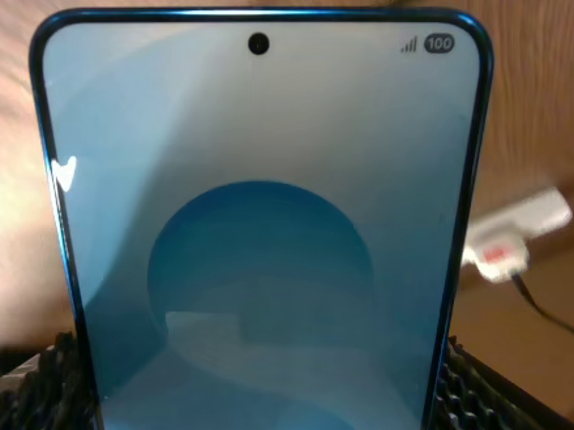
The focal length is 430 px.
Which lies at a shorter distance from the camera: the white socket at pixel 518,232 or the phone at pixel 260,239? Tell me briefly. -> The phone, I think.
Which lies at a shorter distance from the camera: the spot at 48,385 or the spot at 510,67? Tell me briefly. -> The spot at 48,385, I think.
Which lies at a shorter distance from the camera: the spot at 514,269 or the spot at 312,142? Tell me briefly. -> The spot at 312,142, I think.
